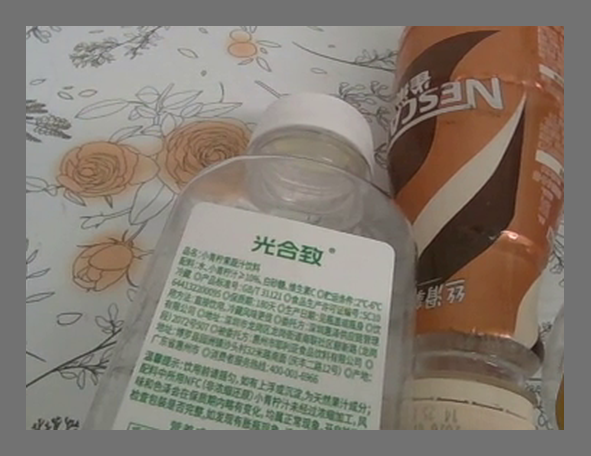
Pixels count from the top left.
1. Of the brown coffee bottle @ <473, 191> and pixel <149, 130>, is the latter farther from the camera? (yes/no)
Yes.
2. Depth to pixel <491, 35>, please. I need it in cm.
17.4 cm.
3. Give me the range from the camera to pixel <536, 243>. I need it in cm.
15.4 cm.
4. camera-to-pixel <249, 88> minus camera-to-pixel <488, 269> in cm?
8.5 cm.
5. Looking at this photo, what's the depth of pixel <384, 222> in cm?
14.9 cm.
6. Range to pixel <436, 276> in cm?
15.3 cm.
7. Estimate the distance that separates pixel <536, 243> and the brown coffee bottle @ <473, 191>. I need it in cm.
2.1 cm.
